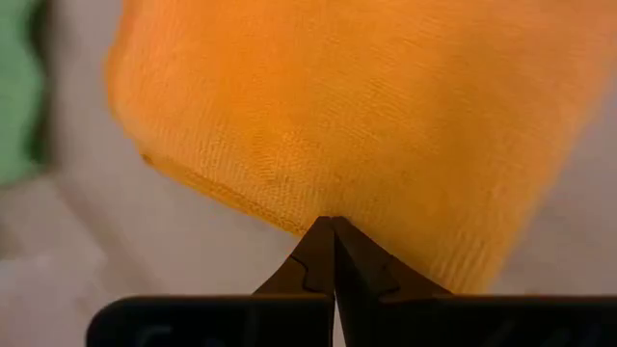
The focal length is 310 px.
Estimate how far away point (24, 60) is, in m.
0.159
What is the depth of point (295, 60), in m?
0.118
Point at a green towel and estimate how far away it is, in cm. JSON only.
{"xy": [20, 68], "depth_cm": 16.0}
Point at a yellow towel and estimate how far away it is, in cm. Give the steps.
Pixel: (384, 112)
Edge pixels: (139, 146), (569, 146)
Size in the image = 569 - 139 = 430 px
Actual size ~ 16.4 cm
Distance = focal length * actual size / size in the image = 310 * 16.4 / 430 = 11.8 cm
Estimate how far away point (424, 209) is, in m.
0.107
